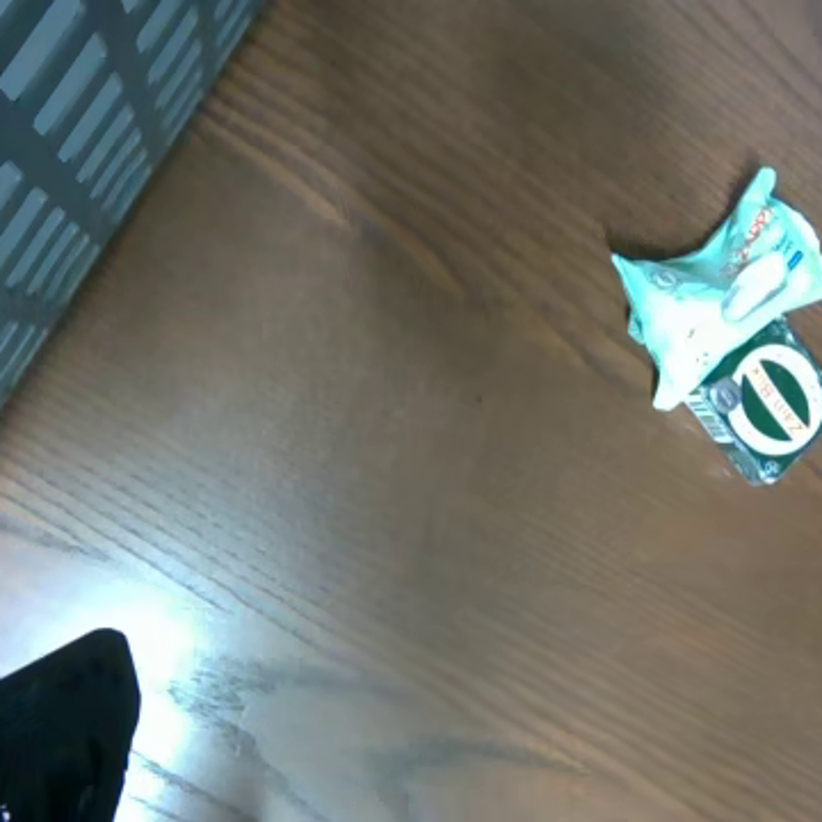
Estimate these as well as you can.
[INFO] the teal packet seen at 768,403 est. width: 6.6 cm.
